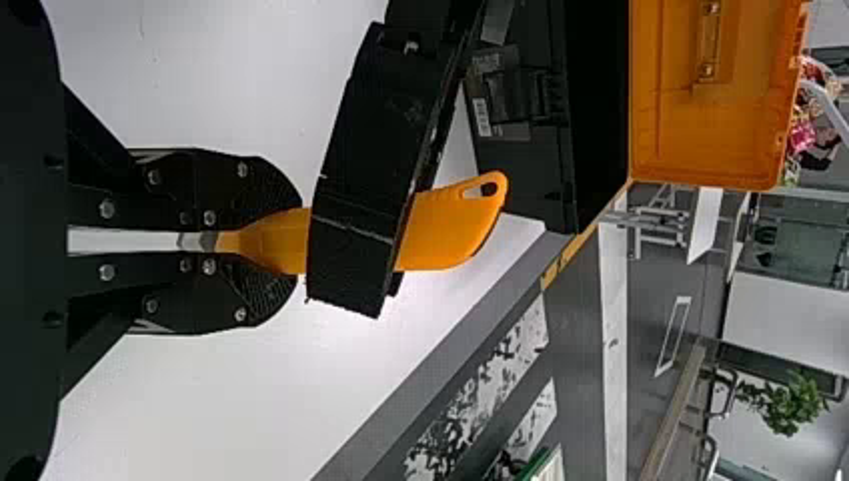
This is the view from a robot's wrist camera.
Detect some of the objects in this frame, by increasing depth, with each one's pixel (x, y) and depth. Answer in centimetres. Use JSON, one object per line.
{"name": "orange plastic box", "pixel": [713, 83], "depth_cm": 54.6}
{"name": "green potted plant", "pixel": [783, 409], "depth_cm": 687.8}

